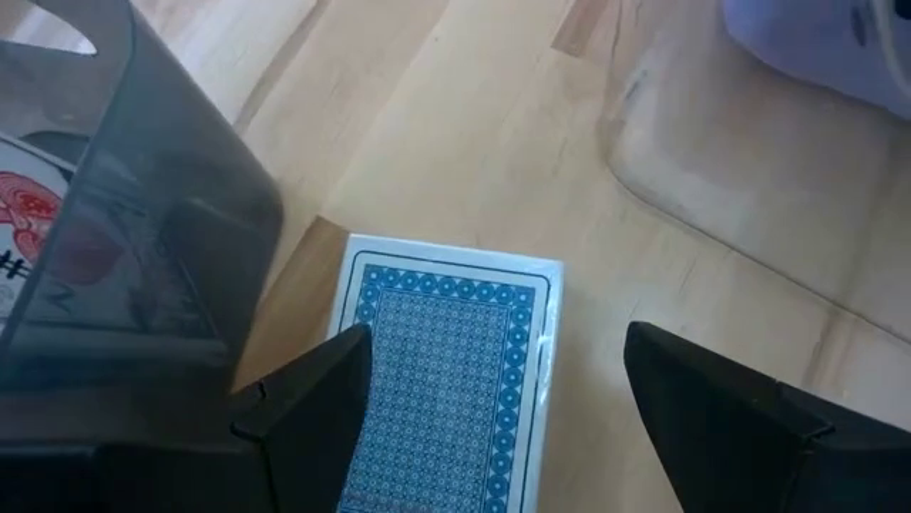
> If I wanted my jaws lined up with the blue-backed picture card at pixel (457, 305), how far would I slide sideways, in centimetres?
left by 1.1 centimetres
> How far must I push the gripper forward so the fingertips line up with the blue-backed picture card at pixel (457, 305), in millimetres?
20 millimetres
